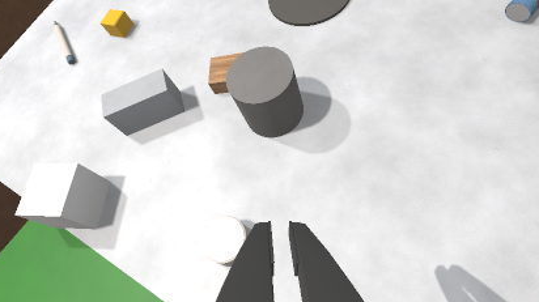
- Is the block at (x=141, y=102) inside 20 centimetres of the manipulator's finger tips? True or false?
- false
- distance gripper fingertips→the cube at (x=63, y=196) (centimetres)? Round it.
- around 25 centimetres
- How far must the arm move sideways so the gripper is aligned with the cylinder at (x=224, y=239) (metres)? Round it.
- left 0.03 metres
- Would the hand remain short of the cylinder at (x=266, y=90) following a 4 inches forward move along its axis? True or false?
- true
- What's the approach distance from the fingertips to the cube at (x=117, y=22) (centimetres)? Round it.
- around 36 centimetres
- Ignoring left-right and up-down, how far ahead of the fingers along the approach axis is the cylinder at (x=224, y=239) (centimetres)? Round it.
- around 13 centimetres
